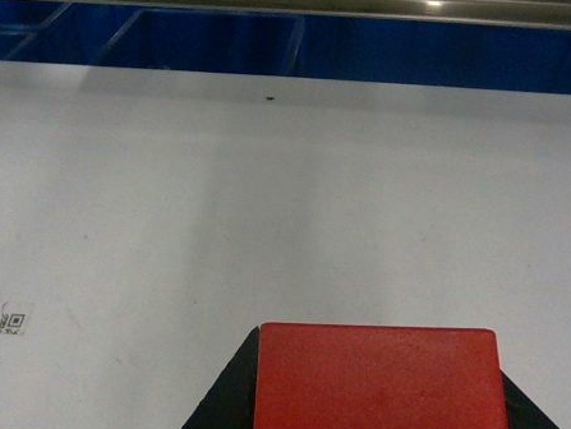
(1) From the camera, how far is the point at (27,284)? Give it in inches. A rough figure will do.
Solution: The camera is 12 in from the point at (27,284).
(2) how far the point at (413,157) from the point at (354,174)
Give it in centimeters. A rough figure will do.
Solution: approx 5 cm
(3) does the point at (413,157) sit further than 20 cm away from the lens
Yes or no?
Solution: Yes
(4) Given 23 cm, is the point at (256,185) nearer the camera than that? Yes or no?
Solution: No
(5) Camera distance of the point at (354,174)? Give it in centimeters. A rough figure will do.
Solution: Approximately 35 cm.
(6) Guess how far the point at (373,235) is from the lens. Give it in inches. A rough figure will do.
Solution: Looks like 13 in.
